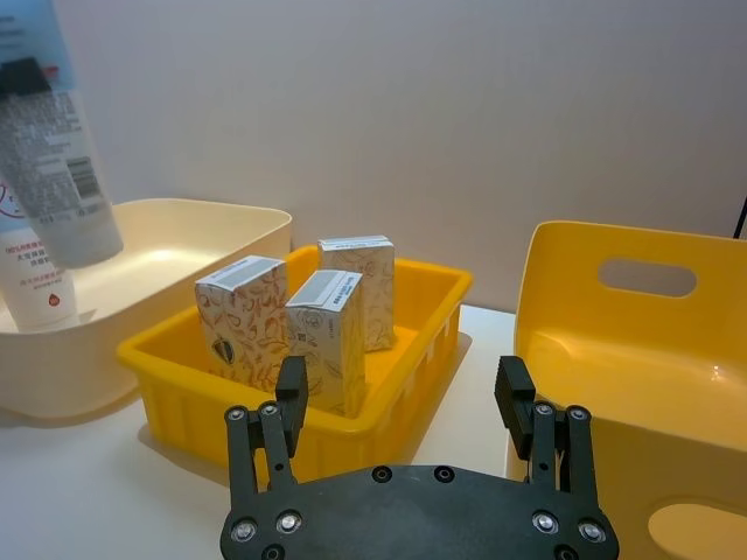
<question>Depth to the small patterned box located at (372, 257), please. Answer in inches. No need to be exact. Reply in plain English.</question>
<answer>Judging by eye, the small patterned box located at (372, 257) is 15 inches from the camera.</answer>
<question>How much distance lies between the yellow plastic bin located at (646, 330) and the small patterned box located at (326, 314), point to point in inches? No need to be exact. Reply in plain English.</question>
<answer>The Euclidean distance from the yellow plastic bin located at (646, 330) to the small patterned box located at (326, 314) measures 13 inches.</answer>
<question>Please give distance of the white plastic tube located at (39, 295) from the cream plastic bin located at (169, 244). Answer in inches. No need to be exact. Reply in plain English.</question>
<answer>The Euclidean distance from the white plastic tube located at (39, 295) to the cream plastic bin located at (169, 244) measures 10 inches.</answer>
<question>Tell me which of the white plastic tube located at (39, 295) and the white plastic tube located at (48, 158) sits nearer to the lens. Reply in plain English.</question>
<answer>Comparing the white plastic tube located at (39, 295) with the white plastic tube located at (48, 158), the nearer to the camera is the white plastic tube located at (48, 158).</answer>
